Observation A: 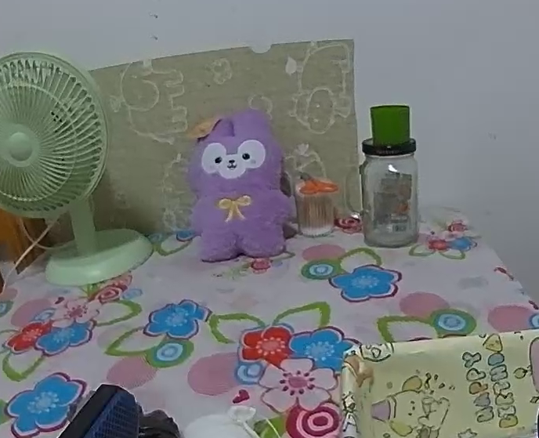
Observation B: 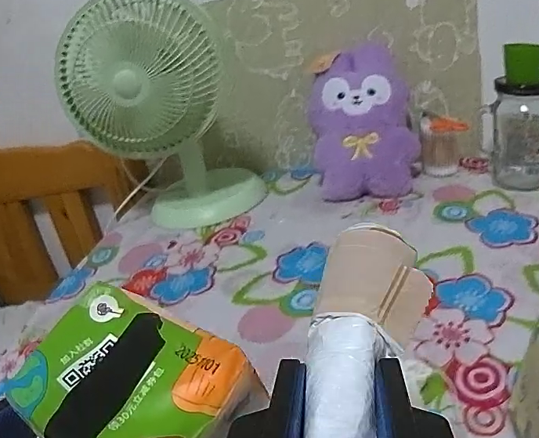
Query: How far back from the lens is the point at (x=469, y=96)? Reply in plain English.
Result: Roughly 0.663 m from the viewpoint.
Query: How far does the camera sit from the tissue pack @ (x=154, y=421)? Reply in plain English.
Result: Maybe 0.116 m.
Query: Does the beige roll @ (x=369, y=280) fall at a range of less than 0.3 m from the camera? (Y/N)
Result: Y.
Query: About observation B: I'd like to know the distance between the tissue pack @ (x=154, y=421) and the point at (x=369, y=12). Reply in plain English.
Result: About 0.657 m.
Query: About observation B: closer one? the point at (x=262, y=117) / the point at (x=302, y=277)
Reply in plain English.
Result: The point at (x=302, y=277) is closest.
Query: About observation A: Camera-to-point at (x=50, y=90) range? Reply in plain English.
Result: 0.524 m.
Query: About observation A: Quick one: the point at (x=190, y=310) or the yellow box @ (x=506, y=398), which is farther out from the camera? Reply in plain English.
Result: The farther one is the point at (x=190, y=310).
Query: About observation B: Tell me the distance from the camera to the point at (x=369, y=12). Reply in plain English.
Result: About 0.645 m.
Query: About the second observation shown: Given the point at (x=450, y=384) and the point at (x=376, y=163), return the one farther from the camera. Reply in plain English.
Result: The point at (x=376, y=163) is deeper.
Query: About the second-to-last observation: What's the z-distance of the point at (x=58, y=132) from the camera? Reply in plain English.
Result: It's 0.540 m away.
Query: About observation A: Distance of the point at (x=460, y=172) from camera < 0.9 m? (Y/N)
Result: Y.
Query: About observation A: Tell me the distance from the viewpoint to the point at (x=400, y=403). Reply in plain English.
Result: Its depth is about 0.271 m.
